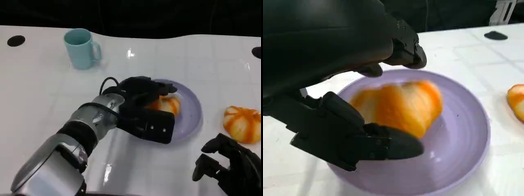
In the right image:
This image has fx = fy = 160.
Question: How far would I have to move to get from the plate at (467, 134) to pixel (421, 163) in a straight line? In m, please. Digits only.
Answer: 0.066

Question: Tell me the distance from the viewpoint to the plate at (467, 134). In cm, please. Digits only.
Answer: 19.3

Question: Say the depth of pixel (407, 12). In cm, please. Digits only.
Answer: 62.9

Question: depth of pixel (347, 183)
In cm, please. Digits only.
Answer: 14.5

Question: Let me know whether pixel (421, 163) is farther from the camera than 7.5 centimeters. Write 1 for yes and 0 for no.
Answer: 1

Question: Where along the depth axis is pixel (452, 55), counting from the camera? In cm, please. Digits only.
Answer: 37.5

